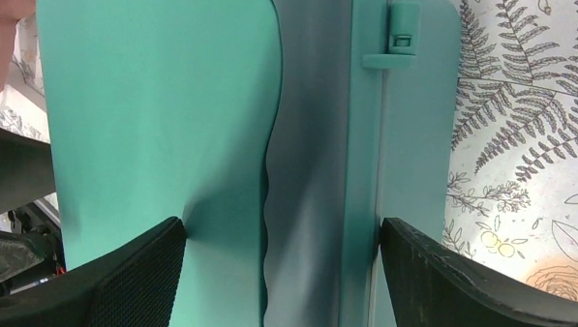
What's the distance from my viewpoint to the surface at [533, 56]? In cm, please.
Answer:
Approximately 21.3 cm.
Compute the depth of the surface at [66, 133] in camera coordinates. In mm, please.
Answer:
Maybe 181 mm.
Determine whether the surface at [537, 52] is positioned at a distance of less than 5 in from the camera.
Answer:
Nope.
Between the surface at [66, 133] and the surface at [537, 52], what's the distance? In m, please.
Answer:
Roughly 0.229 m in a straight line.
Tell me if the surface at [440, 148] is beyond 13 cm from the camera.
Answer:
Yep.
